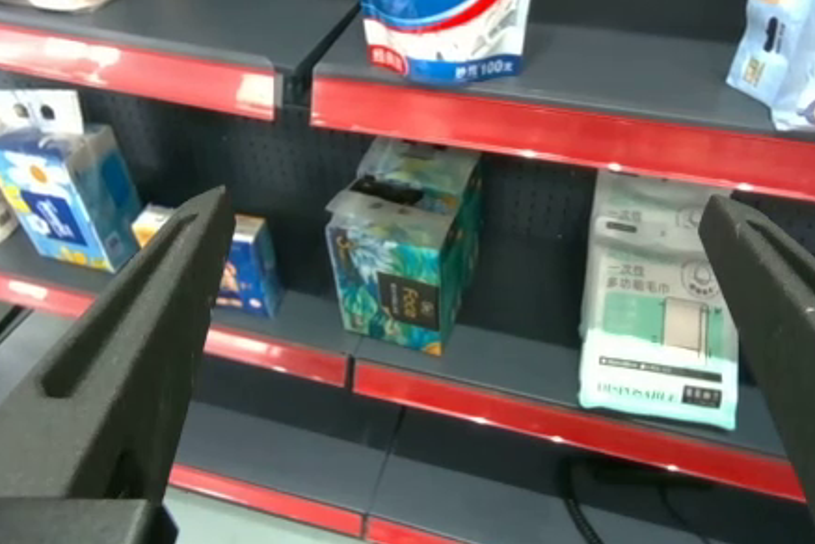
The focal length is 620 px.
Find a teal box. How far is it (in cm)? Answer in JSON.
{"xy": [60, 172], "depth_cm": 72.4}
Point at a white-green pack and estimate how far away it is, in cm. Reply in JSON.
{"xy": [659, 330], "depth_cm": 71.0}
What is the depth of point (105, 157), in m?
0.772
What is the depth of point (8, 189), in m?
0.770
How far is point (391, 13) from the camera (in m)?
0.464
